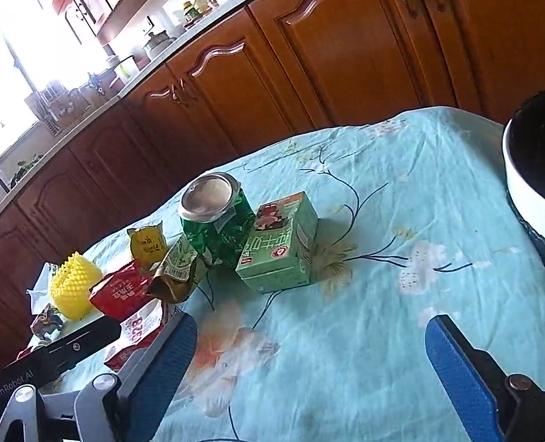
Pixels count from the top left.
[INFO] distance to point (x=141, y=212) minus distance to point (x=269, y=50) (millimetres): 631
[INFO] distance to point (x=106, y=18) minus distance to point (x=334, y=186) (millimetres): 1038
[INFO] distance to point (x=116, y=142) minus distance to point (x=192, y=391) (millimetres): 1167
